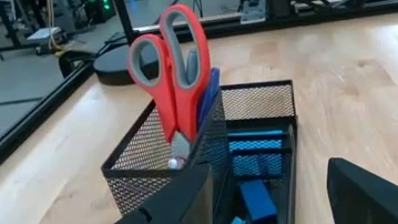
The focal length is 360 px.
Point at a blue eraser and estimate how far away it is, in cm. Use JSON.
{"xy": [259, 201], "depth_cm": 30.4}
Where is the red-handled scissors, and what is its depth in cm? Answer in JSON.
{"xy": [174, 71], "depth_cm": 27.4}
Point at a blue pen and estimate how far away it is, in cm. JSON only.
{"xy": [211, 97], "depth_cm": 27.9}
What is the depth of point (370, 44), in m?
0.581
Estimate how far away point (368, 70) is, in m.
0.501
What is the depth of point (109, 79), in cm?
60.7
